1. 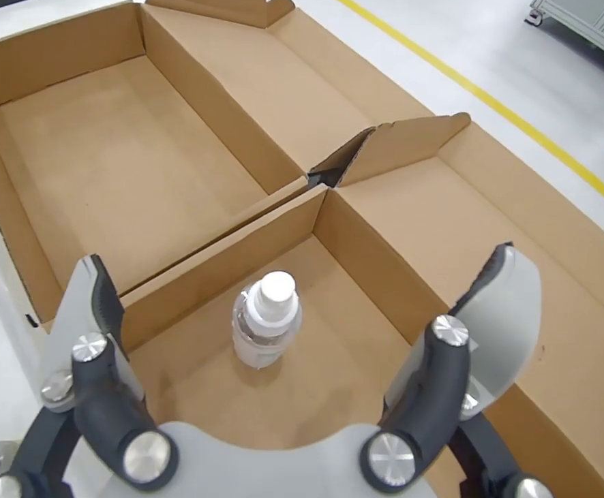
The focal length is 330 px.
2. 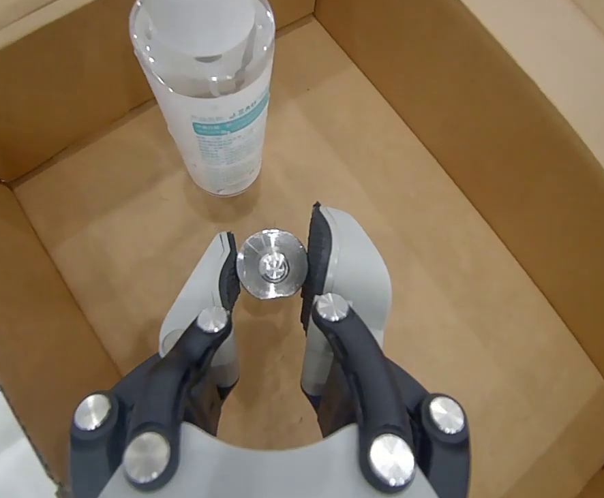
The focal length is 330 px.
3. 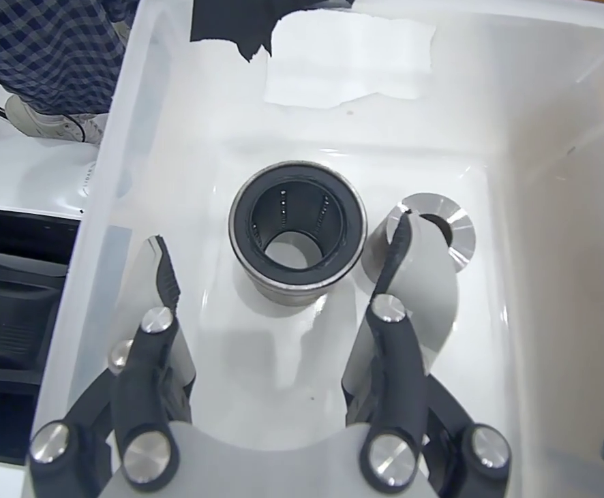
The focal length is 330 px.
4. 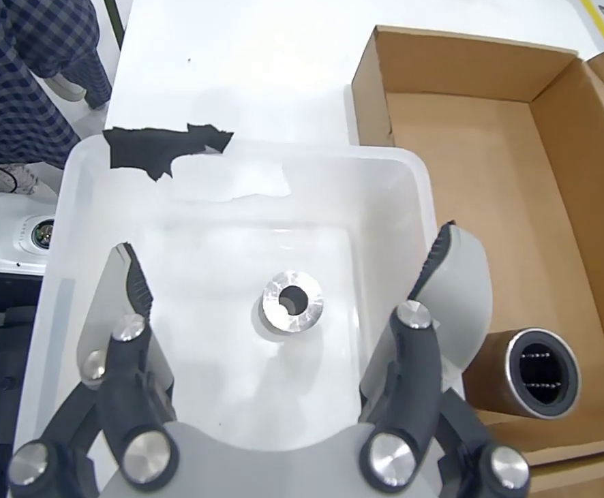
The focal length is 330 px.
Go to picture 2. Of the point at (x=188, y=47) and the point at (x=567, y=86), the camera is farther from the point at (x=567, y=86).
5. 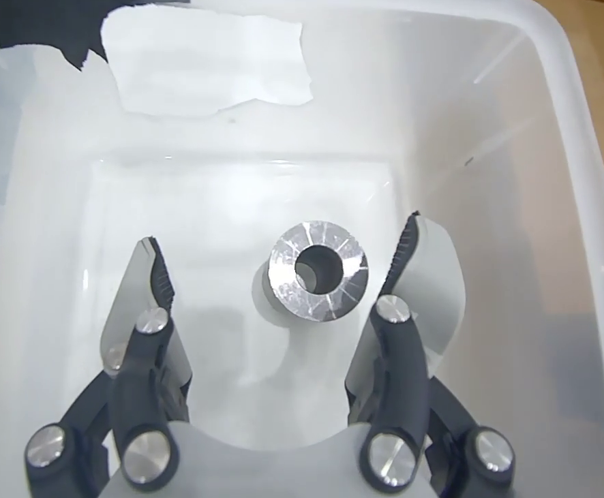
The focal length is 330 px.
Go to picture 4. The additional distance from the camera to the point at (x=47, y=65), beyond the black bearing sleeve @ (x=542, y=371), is 25 centimeters.
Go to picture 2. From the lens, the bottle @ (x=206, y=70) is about 8 centimeters away.
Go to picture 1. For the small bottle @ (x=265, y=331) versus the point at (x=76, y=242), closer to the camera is the small bottle @ (x=265, y=331).
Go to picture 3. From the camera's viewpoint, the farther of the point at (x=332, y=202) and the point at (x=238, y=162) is the point at (x=238, y=162).
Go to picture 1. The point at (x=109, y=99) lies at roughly 35 centimeters from the camera.
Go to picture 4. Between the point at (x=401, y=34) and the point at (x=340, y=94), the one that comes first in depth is the point at (x=401, y=34).
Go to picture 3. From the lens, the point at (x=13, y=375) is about 44 centimeters away.
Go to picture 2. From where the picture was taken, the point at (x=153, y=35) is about 8 centimeters away.
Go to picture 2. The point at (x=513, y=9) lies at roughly 15 centimeters from the camera.
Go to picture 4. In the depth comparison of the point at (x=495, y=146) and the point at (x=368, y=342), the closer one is the point at (x=368, y=342).
